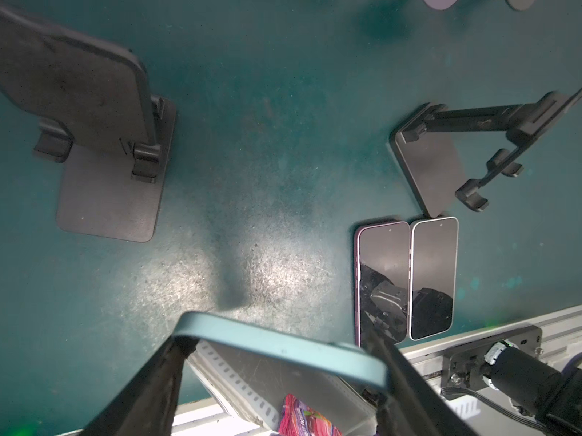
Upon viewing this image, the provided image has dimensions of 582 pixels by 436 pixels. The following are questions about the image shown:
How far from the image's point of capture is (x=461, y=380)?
374 mm

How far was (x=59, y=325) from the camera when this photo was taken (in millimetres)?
194

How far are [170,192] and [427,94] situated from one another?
0.301 metres

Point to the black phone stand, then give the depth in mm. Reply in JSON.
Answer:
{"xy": [107, 196], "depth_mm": 186}

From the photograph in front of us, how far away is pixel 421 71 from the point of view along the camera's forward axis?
28.7cm

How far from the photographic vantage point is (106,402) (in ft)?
0.712

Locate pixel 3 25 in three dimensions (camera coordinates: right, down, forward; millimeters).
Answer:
(-97, -61, 72)

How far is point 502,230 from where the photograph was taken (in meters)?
0.377

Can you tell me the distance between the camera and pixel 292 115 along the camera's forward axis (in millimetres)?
240

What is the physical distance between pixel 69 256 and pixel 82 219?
0.034 meters

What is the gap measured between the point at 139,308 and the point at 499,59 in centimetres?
49.6

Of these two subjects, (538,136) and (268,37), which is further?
(268,37)

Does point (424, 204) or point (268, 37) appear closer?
point (268, 37)

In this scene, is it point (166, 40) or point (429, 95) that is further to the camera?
point (429, 95)

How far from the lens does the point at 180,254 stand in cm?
22.1

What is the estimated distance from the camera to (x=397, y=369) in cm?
7.9

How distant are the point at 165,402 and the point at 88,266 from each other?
0.174 metres

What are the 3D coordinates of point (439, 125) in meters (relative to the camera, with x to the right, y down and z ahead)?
(0.147, -0.088, 0.256)
